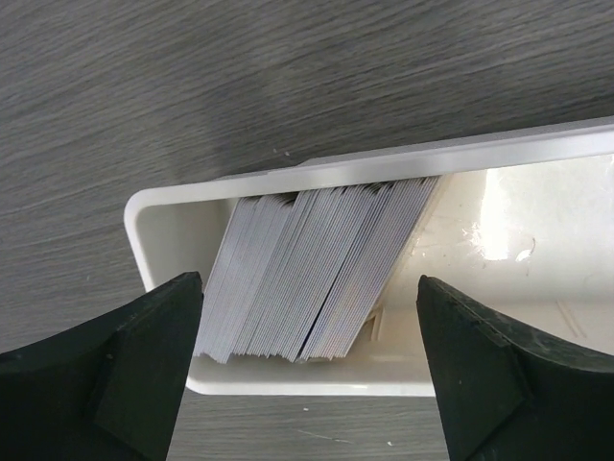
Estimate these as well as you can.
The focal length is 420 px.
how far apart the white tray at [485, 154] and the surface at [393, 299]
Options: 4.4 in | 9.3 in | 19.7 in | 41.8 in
4.4 in
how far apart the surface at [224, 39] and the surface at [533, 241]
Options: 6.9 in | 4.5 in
6.9 in
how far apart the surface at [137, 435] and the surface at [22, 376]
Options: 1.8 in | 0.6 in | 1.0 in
1.8 in
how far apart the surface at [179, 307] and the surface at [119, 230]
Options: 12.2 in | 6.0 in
6.0 in
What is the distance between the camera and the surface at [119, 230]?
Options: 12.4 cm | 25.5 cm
25.5 cm
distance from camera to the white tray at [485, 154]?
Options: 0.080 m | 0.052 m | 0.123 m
0.123 m
